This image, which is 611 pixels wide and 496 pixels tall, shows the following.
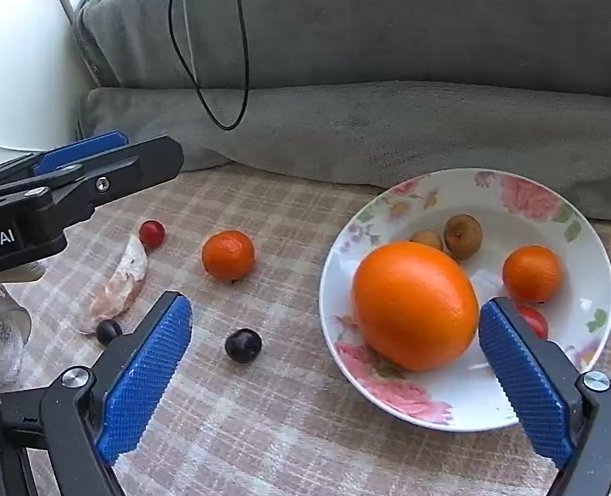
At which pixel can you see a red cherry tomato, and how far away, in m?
(152, 232), 0.345 m

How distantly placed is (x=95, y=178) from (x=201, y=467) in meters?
0.190

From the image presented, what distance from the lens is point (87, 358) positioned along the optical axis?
0.951 feet

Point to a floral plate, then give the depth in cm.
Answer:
(599, 318), 16.9 cm

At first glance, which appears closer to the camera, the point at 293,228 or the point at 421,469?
the point at 421,469

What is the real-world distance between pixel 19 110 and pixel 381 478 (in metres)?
0.537

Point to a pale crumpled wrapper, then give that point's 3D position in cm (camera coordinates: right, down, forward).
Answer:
(119,283), at (-16.1, 3.5, 31.1)

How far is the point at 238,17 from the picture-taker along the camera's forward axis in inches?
11.71

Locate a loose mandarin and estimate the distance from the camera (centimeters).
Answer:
[228,255], 28.3 centimeters

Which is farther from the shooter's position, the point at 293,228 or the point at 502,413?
the point at 293,228

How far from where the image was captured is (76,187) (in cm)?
11.4

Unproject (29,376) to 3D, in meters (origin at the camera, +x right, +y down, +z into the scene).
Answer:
(-0.265, 0.134, 0.292)

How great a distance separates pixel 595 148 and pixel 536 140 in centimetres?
4.6

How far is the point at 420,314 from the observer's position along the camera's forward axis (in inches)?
7.02

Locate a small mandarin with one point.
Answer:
(533,274)

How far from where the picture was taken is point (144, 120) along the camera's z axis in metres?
0.420

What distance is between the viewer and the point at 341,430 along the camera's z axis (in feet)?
0.697

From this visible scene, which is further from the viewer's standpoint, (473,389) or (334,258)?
(334,258)

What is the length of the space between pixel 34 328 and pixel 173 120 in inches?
10.77

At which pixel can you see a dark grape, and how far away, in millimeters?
(242,345), 246 millimeters

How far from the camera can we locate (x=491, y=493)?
16.2 centimetres

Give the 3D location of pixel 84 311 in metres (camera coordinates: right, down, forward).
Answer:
(-0.210, 0.066, 0.325)

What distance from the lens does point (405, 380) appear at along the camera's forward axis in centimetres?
19.9
